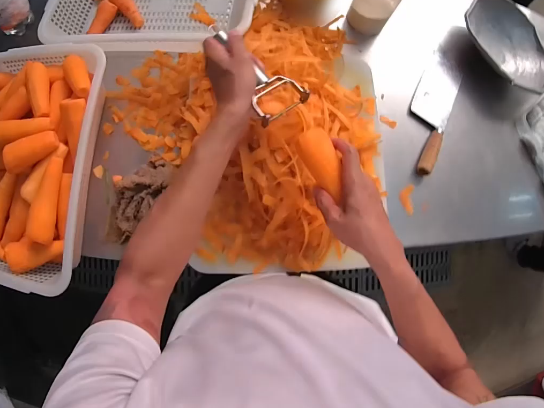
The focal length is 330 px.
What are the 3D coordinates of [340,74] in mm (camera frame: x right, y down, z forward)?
(130, -244, 580)

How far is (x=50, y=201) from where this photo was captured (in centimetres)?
43.0

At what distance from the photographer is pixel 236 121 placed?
37.4 cm

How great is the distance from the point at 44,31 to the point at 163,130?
13.31 inches

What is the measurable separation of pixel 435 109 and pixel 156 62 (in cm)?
58.7

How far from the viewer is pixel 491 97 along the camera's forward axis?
0.641 meters

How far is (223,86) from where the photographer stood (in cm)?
37.3

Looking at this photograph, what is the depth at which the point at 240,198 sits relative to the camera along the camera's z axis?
0.532 m

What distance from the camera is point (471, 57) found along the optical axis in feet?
2.049

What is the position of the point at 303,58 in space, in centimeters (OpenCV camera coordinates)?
(5.0, -23.0, 48.6)

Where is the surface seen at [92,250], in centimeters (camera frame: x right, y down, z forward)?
(-34.6, 9.7, 56.9)

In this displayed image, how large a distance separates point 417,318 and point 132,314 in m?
0.310

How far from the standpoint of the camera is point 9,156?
0.387 metres

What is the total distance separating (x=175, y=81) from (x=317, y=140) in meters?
0.347

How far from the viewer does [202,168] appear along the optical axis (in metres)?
0.370

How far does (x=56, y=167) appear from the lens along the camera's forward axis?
433mm

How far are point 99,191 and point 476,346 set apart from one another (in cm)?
198.7

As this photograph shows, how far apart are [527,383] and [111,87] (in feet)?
9.218

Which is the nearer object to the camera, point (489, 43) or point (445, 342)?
point (445, 342)
